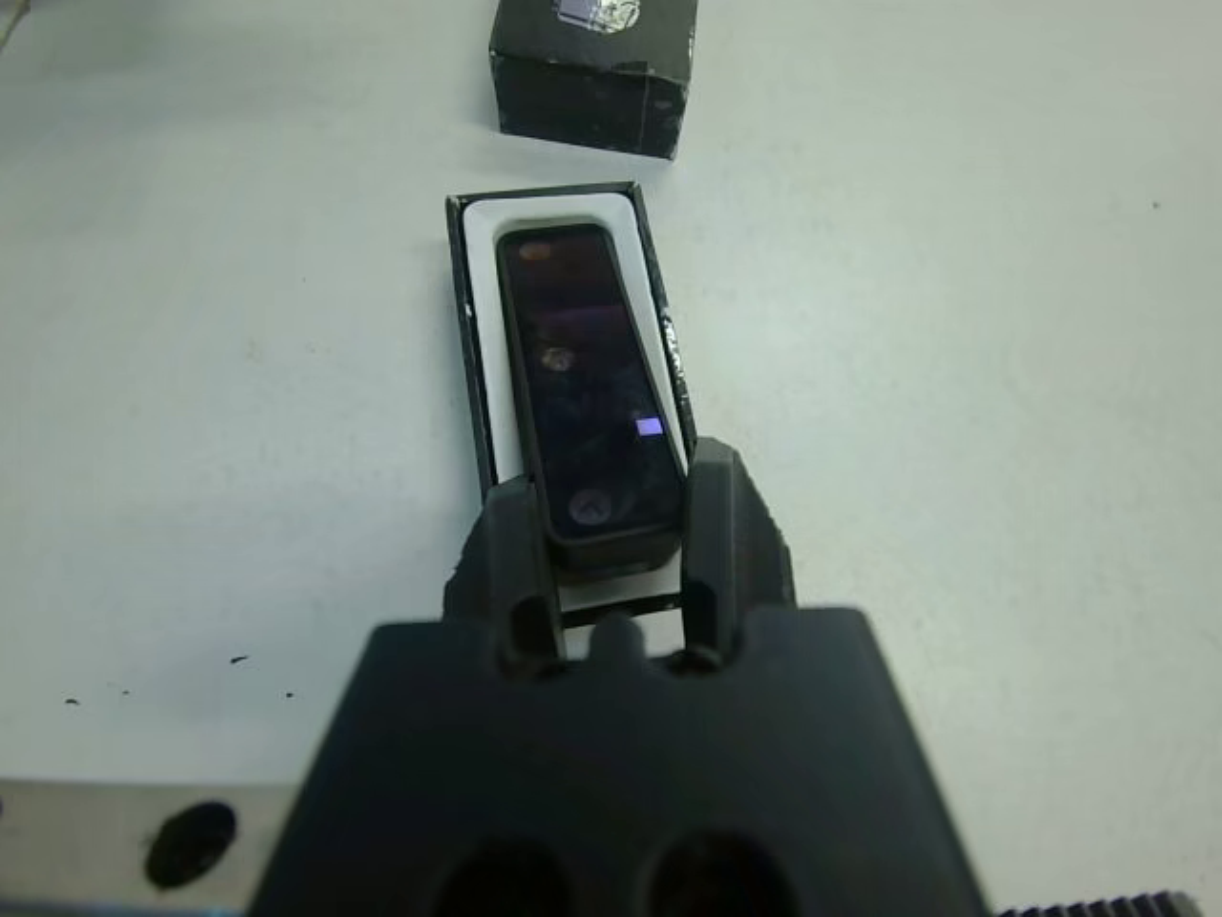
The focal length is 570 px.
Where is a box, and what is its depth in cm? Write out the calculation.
Location: (587, 71)
Edges: (493, 79), (688, 79)
Apparent size = 688 - 493 = 195 px
True size ≈ 5.3 cm
Depth = focal length · true size / apparent size = 570 · 5.3 / 195 = 15.5 cm
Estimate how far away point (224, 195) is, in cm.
15.5
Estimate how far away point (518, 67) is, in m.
0.15
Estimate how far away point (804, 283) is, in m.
0.17
